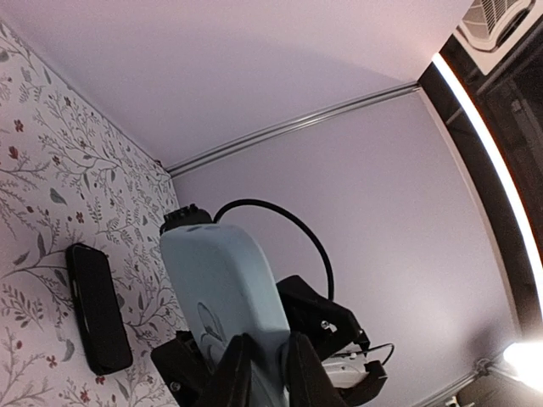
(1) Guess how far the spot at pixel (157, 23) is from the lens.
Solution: about 37.7 centimeters
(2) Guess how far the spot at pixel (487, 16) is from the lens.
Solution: about 128.5 centimeters
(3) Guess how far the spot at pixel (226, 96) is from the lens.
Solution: about 65.3 centimeters
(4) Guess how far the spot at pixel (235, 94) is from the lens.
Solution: about 66.3 centimeters
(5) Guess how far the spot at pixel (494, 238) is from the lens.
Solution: about 207.6 centimeters
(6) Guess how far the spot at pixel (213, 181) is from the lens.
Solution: about 89.6 centimeters
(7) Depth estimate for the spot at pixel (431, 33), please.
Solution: about 63.9 centimeters
